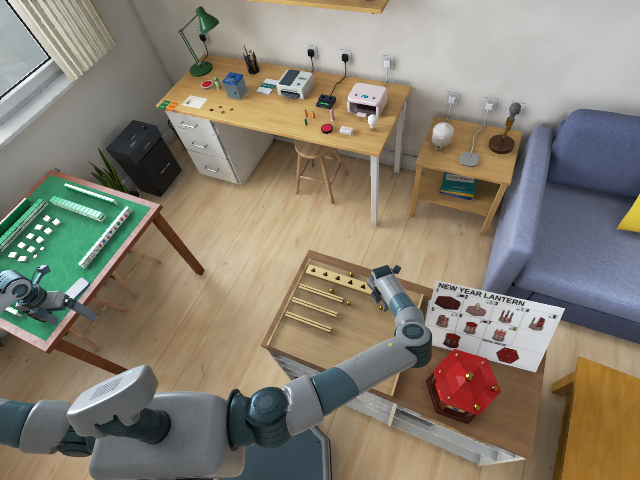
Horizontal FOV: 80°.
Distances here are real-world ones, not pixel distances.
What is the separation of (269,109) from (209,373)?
1691 mm

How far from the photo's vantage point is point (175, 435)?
837mm

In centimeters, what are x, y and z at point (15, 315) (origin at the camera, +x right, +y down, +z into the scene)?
(-145.8, 36.2, 181.2)

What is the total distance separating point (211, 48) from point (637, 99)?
268.6 cm

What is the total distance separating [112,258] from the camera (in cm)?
193.0

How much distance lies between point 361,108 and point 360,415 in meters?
1.78

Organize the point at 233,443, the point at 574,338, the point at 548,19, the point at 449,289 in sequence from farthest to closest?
1. the point at 574,338
2. the point at 548,19
3. the point at 449,289
4. the point at 233,443

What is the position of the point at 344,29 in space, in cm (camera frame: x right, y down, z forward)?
(14.7, -126.5, 227.4)

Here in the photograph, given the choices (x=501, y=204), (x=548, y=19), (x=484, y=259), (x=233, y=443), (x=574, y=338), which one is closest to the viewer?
(x=233, y=443)

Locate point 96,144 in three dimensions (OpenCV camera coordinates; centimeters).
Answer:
(-168.9, -72.2, 286.0)

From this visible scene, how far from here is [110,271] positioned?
6.231 feet

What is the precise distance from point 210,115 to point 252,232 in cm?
87.0

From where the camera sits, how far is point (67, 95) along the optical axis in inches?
100.92

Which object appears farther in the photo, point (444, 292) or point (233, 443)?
point (444, 292)

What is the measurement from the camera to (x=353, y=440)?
79.75 inches

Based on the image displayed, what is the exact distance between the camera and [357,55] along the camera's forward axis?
2.38 m

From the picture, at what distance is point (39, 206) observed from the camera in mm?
2149

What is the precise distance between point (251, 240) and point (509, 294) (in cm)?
175.1

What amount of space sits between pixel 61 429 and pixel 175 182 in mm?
2584

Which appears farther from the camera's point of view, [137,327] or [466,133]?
[137,327]

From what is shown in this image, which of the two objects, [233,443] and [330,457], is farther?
[330,457]

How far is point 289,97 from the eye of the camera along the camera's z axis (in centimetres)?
242.8

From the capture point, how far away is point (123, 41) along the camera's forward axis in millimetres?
2826
